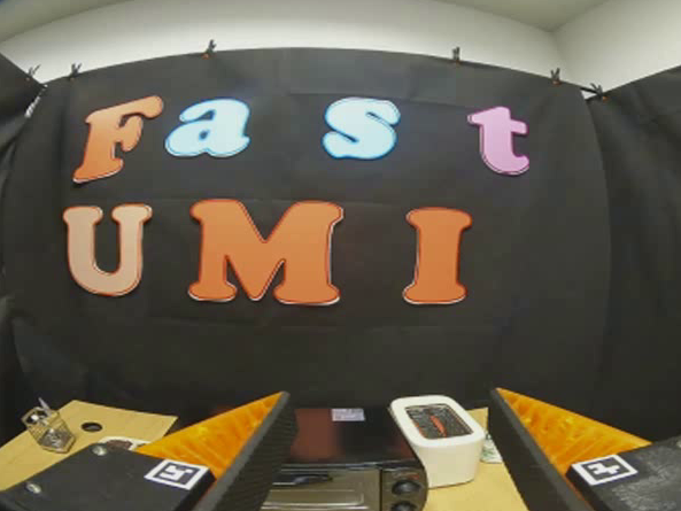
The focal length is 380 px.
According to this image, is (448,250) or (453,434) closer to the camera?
(453,434)

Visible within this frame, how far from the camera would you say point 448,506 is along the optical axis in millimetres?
468

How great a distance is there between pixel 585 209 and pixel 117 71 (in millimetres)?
1718

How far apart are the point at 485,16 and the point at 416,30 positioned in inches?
18.80

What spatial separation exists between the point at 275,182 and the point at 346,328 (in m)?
0.485

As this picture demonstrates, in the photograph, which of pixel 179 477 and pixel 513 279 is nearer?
pixel 179 477

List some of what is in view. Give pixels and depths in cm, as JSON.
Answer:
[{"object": "closed toaster oven", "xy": [350, 479], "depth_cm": 40.6}]

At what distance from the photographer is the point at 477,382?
96.0 centimetres

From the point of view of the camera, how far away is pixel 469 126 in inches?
40.16

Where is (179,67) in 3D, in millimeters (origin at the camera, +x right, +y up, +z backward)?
(-555, 707, -1011)

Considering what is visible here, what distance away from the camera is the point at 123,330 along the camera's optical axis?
946mm

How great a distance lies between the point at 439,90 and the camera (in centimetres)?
103.2

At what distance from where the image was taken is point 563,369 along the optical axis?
0.970m

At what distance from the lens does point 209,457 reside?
9.5 centimetres

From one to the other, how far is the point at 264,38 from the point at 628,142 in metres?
1.545

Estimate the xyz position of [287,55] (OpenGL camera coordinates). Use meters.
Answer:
(-0.190, 0.721, -1.024)

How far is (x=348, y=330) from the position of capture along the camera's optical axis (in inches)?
37.81

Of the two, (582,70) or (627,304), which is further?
(582,70)
